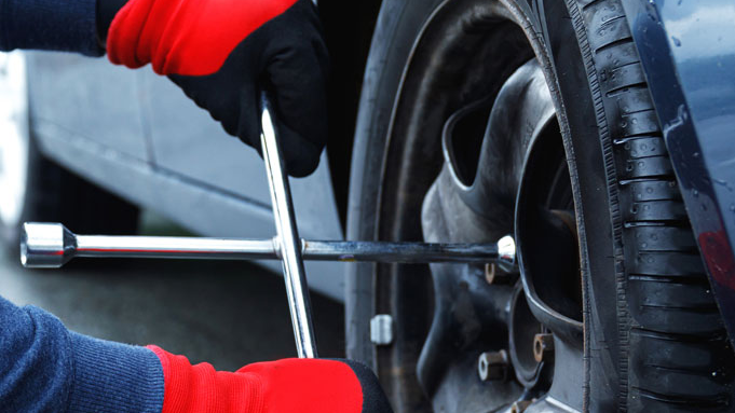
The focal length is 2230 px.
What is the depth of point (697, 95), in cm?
120.4
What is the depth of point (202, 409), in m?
1.426
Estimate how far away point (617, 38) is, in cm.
126.9
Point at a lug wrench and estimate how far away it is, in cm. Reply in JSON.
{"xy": [286, 238], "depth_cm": 155.5}
